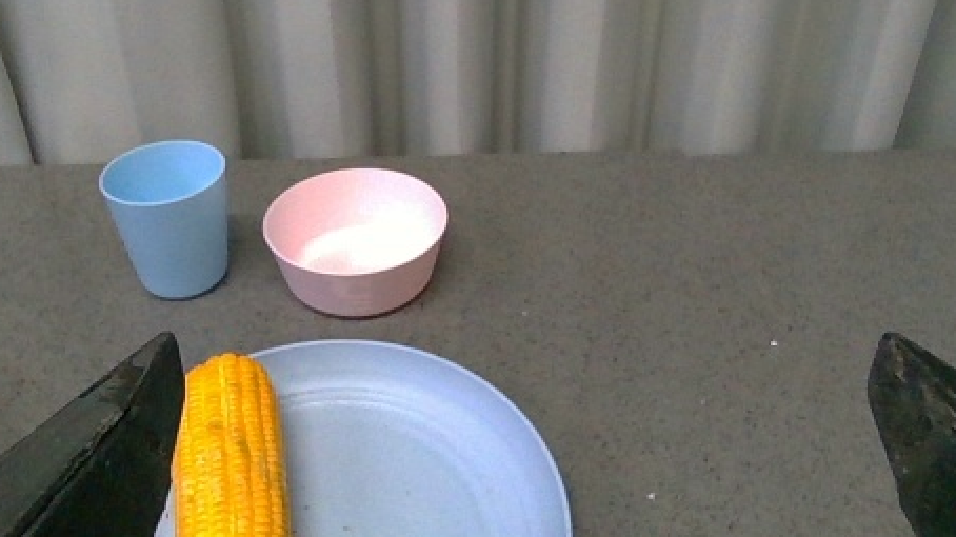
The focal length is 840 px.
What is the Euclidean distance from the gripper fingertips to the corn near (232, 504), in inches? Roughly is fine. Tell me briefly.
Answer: 12 in away.
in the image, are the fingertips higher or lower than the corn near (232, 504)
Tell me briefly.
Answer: The fingertips are higher in the image.
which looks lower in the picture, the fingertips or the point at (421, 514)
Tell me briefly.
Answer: In the picture, the point at (421, 514) appears lower than the fingertips.
